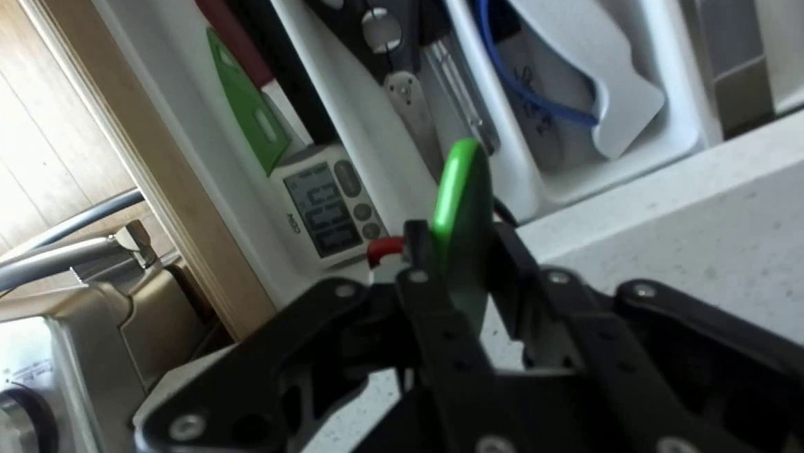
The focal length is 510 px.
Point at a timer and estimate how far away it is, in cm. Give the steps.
Location: (330, 215)
Endpoints: (297, 153), (349, 258)
Span in the image = √((349 - 297)² + (258 - 153)²) = 117 px
True span ≈ 8.3 cm
Distance from the camera = focal length · true span / span in the image = 510 · 8.3 / 117 = 36.2 cm
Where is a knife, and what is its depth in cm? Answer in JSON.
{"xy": [210, 2], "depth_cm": 32.8}
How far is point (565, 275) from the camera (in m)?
0.128
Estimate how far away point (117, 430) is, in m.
0.247
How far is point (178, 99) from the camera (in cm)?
32.9
